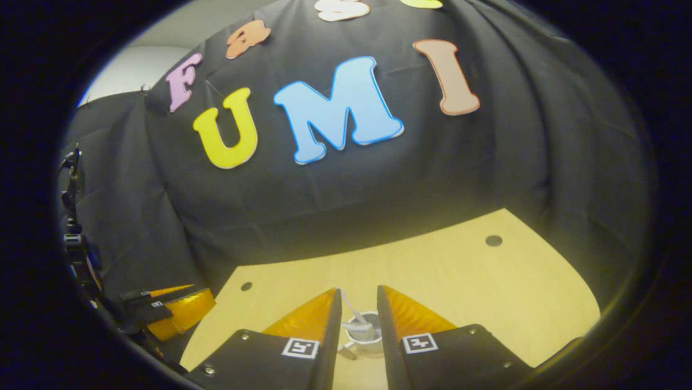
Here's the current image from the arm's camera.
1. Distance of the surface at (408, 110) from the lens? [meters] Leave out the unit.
0.512
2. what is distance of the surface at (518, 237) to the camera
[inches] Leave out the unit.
16.6
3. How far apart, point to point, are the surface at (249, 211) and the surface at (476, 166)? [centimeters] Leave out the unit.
79.9
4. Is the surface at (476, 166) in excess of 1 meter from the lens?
No
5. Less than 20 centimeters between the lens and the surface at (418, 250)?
No
